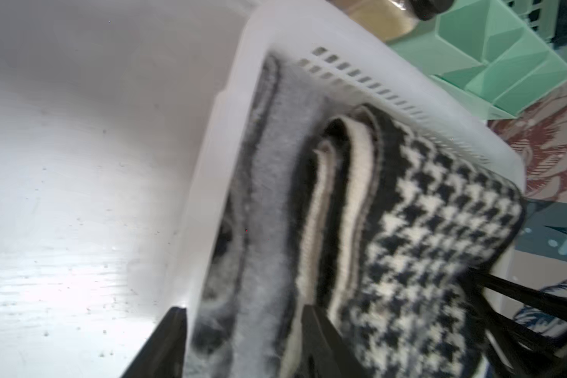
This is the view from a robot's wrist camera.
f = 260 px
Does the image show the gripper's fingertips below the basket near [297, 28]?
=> Yes.
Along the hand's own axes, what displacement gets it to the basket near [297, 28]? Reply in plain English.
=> I'd say 0.026 m right, 0.089 m up and 0.083 m forward.
